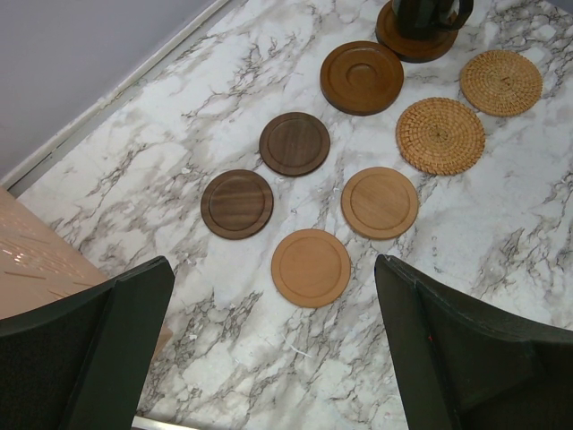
Input: how wide would u say the dark coaster located at (295, 141) is
(a) 7 inches
(b) 3 inches
(c) 5 inches
Output: b
Input: What's the distance between the dark coaster located at (295, 141) and the tan rimmed coaster located at (440, 136)?
(a) 7 inches
(b) 15 inches
(c) 3 inches
Output: a
Input: Quick check: width of the tan rimmed coaster located at (440, 136)?
(a) 7 inches
(b) 4 inches
Output: b
